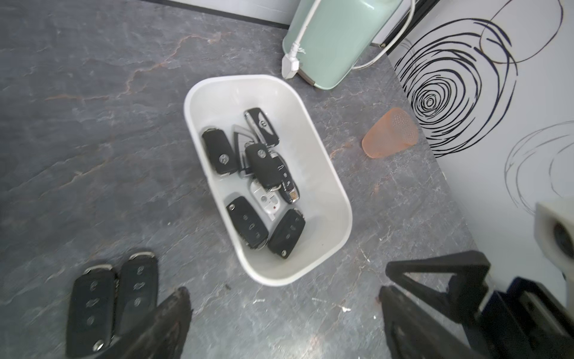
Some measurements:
Would a small leftward step of the gripper, as seen by the wrist camera, shrink its side-to-side gap to the car key seen at (90, 313)? Return JSON. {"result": "yes"}
To grab the car key seen at (90, 313), should the operator jog the gripper to the right or left, as seen in the camera image? Return JSON. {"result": "left"}
